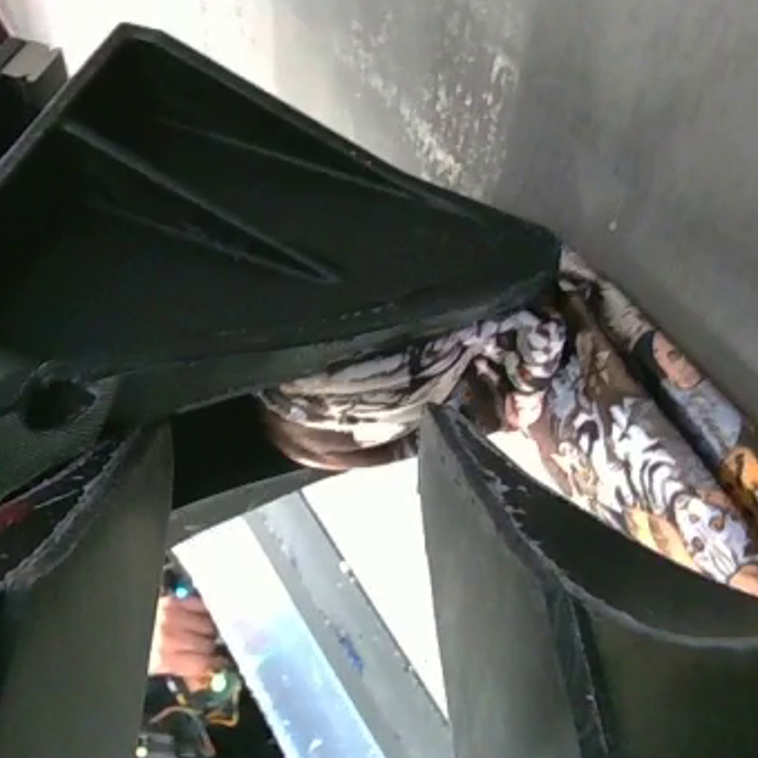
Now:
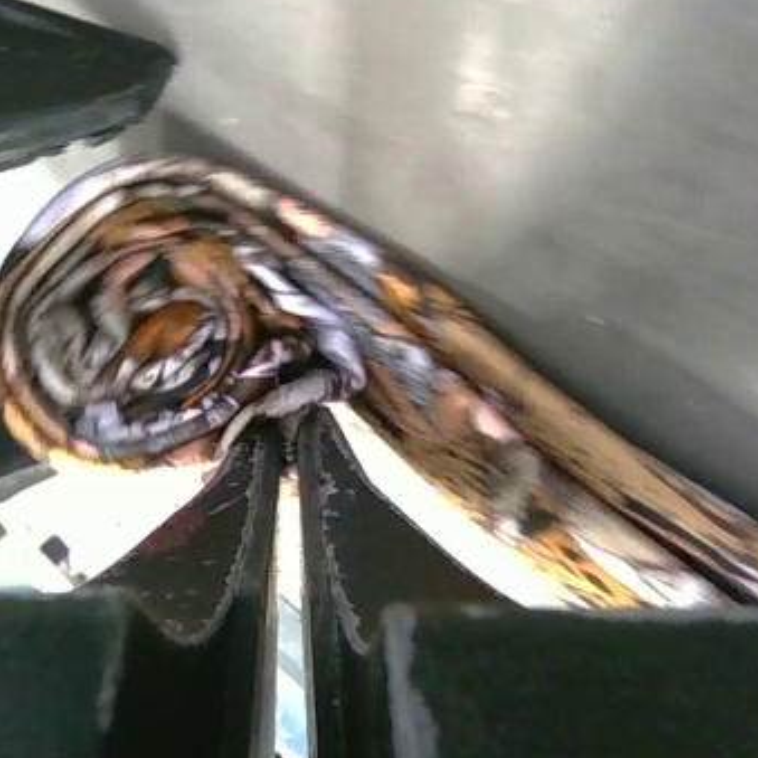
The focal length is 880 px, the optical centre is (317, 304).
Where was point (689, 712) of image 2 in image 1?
on the gripper
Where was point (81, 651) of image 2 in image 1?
on the gripper
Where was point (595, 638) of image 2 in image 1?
on the gripper
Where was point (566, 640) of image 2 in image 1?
on the gripper
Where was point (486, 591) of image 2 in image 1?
on the gripper
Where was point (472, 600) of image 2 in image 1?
on the gripper
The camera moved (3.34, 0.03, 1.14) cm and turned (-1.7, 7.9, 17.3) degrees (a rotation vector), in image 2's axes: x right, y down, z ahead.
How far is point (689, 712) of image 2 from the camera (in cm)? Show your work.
Match in image 1: it moves with the camera, so can't triangulate
Depth ≈ 3.2 cm
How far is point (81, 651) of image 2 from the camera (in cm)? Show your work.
Match in image 1: it moves with the camera, so can't triangulate
Depth ≈ 3.3 cm
